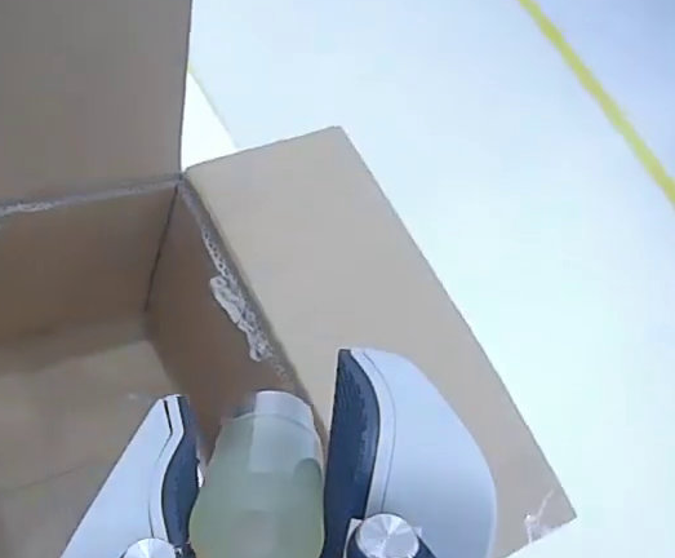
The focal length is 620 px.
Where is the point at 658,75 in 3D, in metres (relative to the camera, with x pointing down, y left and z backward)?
(-0.749, -1.215, -2.634)

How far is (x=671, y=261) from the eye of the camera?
2.009m

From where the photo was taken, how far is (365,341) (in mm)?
380

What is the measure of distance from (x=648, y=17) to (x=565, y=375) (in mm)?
1989

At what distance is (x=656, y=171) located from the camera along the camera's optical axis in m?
2.250

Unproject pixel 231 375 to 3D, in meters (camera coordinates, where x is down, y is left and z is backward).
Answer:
(0.066, 0.069, -0.394)

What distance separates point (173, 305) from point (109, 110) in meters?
0.149

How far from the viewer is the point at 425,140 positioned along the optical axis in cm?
183.3

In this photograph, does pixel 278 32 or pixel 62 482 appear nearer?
pixel 62 482

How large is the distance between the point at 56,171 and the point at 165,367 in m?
0.189

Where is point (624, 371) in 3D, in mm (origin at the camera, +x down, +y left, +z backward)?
(253, -720, -1663)

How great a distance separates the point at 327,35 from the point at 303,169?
5.156 ft

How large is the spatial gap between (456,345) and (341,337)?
0.075 metres

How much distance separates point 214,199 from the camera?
39.9 cm

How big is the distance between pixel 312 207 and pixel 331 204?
1.3 centimetres

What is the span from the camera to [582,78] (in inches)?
93.61

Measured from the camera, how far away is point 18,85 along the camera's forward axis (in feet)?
1.064

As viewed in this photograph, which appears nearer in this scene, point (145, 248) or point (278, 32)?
point (145, 248)

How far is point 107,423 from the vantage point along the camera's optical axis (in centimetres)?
45.2

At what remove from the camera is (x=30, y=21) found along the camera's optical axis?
0.311 meters

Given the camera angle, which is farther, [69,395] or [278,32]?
[278,32]
